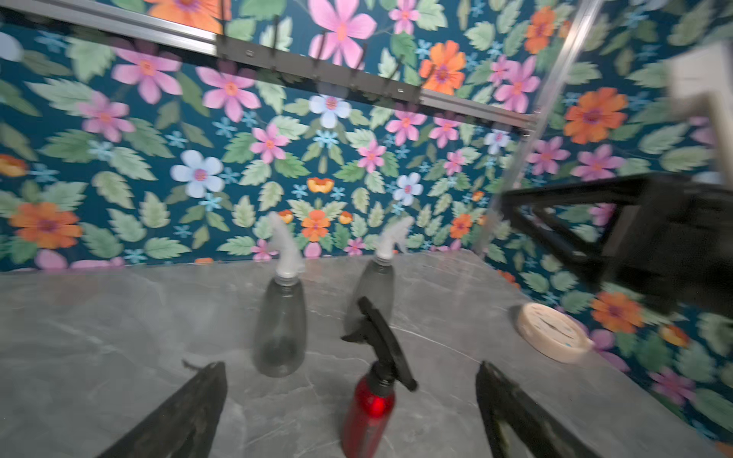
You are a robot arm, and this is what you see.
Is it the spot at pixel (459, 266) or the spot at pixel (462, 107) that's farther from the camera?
The spot at pixel (459, 266) is further away.
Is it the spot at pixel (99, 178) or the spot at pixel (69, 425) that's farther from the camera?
The spot at pixel (99, 178) is further away.
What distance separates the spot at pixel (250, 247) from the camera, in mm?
Maybe 619 mm.
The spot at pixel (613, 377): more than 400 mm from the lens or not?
Yes.
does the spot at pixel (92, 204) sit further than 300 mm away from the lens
Yes.
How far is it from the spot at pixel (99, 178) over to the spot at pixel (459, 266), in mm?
That's roughly 873 mm.
